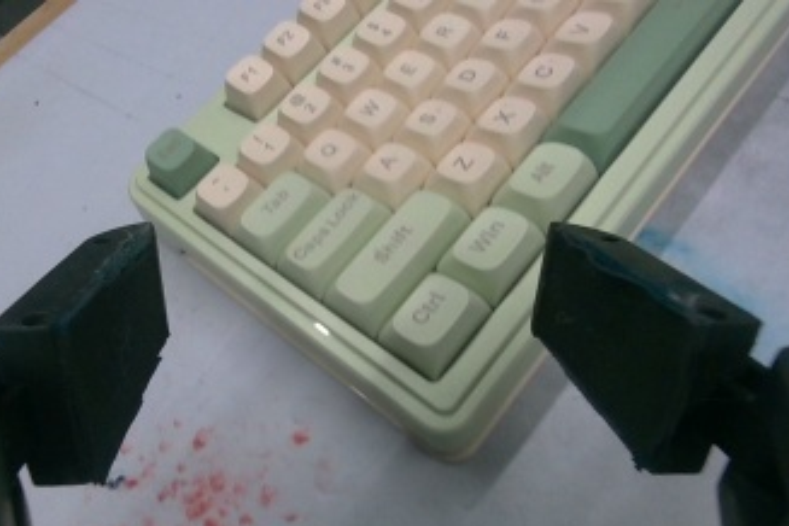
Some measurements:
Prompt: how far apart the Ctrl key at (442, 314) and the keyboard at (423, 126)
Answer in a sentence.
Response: The estimated distance from the keyboard at (423, 126) to the Ctrl key at (442, 314) is 6.0 centimeters.

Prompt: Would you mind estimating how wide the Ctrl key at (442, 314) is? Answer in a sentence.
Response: A gripper closing on the Ctrl key at (442, 314) needs an opening of about 1.7 centimeters.

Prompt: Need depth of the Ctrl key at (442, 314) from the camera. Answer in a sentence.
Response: From where the picture was taken, the Ctrl key at (442, 314) is about 12.1 centimeters away.

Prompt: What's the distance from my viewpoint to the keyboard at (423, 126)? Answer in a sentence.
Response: Relative to the camera, the keyboard at (423, 126) sits at a depth of 15.0 centimeters.

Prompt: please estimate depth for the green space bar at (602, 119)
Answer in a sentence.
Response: The green space bar at (602, 119) has a depth from the camera of 13.4 centimeters.

